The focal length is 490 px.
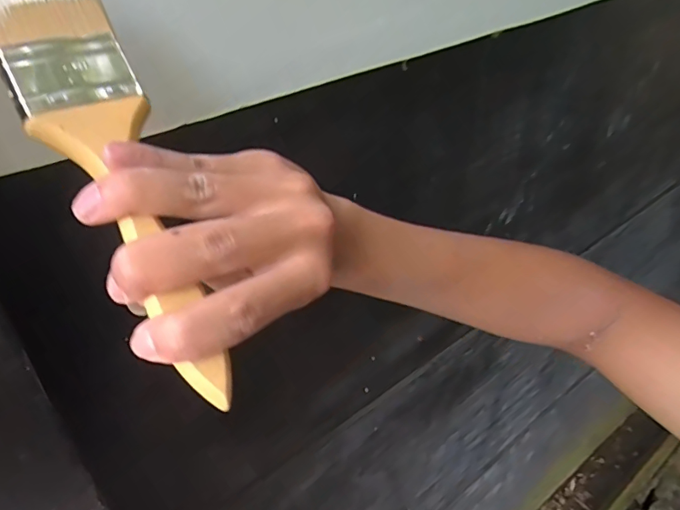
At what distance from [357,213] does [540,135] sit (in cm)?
46.9

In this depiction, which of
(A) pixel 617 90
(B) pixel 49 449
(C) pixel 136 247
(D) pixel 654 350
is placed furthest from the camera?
(A) pixel 617 90

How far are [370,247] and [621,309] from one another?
177 millimetres

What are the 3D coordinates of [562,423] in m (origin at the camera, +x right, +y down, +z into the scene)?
(0.543, 0.416, 1.239)

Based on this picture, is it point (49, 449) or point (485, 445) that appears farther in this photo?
point (485, 445)

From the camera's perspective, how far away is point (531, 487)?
1.284 meters

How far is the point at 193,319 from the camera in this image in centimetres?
15.2

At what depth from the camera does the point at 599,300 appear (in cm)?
33.3

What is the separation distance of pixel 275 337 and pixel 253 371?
0.041 m

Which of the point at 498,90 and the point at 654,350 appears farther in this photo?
the point at 498,90

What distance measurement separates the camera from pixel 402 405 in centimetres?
69.5

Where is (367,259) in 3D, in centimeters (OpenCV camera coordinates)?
(1.5, 0.3, 27.8)

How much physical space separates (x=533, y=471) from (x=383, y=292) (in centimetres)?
119.8

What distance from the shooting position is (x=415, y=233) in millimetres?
298

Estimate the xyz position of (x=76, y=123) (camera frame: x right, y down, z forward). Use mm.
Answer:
(-98, -49, 174)

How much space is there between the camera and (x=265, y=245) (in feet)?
0.585

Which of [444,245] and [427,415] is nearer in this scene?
[444,245]

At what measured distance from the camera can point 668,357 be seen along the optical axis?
0.316 m

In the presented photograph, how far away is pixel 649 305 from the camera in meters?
0.333

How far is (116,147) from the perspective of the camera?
0.546 ft

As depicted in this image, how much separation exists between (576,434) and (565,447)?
0.051m

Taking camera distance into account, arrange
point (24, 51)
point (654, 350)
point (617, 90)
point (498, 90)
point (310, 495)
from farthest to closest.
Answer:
point (617, 90) → point (310, 495) → point (498, 90) → point (654, 350) → point (24, 51)

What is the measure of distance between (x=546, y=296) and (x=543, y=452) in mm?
1117
